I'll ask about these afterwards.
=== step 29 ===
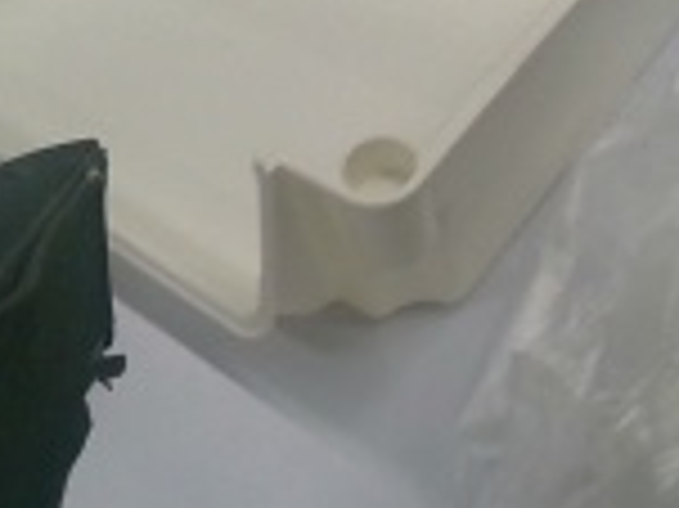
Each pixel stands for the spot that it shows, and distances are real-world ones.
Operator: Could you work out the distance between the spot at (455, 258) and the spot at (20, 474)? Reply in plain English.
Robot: Roughly 181 millimeters.
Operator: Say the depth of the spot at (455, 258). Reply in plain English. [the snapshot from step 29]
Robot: Somewhere near 248 millimeters.
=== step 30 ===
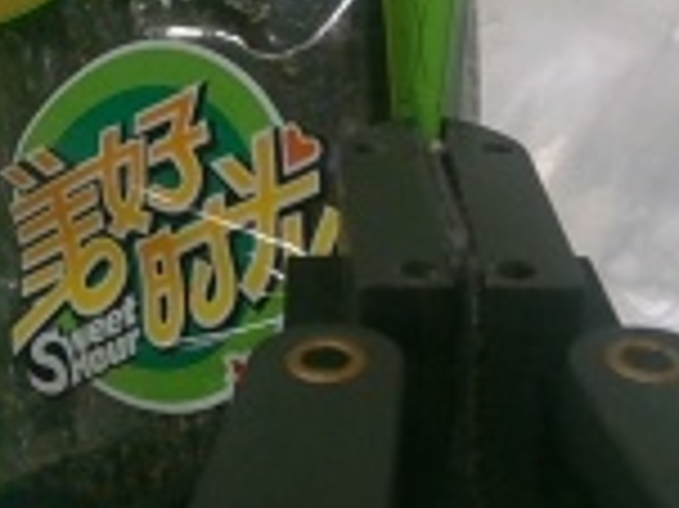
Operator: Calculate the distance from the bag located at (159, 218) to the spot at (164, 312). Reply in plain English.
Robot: 14 millimeters or so.
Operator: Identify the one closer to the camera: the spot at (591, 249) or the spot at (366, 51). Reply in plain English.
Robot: That's the spot at (366, 51).
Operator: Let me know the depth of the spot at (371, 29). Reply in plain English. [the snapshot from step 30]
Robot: Looks like 125 millimeters.
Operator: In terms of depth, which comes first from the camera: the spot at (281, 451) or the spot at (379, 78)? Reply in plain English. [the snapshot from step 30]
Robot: The spot at (281, 451) is the nearer one.
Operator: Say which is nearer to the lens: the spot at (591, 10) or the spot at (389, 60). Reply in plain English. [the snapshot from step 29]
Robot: The spot at (591, 10) is closer.
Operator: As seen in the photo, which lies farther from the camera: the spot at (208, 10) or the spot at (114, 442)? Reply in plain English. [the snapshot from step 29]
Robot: I think the spot at (208, 10).
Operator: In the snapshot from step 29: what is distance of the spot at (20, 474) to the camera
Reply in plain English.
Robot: 77 millimeters or so.
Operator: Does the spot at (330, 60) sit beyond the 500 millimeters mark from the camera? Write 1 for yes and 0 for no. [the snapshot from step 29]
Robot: 0
